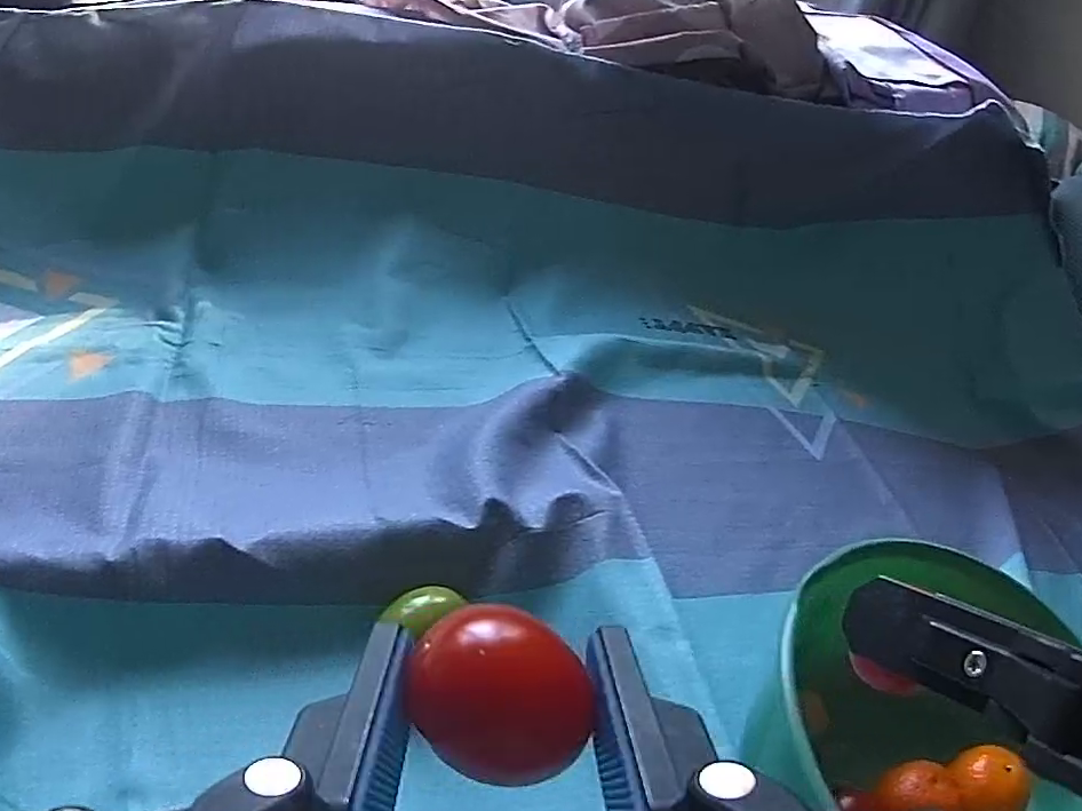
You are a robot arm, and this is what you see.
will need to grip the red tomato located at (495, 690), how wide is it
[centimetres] Approx. 3.1 cm
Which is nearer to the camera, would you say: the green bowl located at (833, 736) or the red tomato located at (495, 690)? The red tomato
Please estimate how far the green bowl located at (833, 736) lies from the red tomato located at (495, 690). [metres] Approx. 0.253 m
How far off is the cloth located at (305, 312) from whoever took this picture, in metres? Approx. 0.460 m
